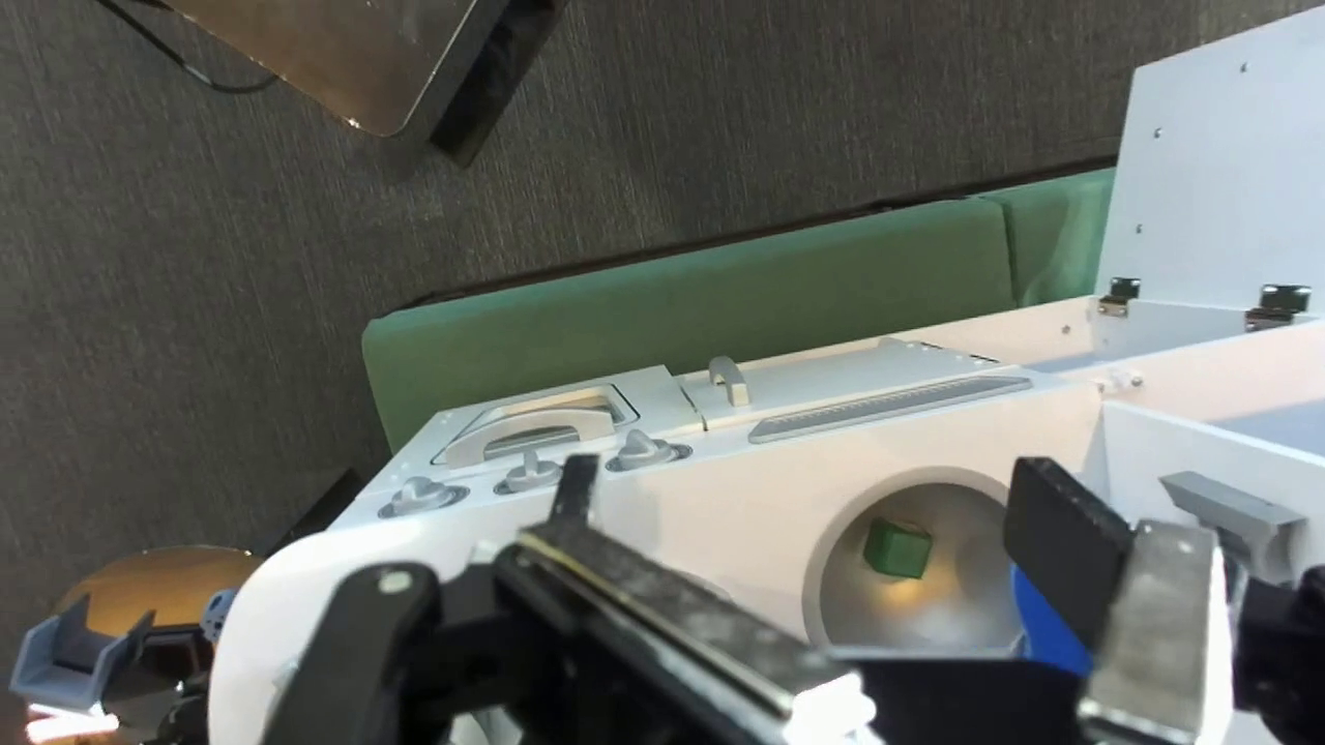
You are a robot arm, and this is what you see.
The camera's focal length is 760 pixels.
The span of the small green block from edge to edge is four centimetres.
